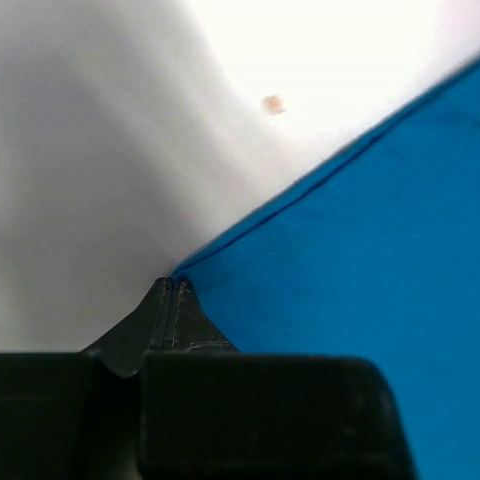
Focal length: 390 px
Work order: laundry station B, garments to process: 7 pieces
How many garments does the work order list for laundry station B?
7 pieces

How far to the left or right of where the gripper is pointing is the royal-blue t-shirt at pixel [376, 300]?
3 in to the right

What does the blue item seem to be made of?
fabric

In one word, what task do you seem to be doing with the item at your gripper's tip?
folding

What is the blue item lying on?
a white surface

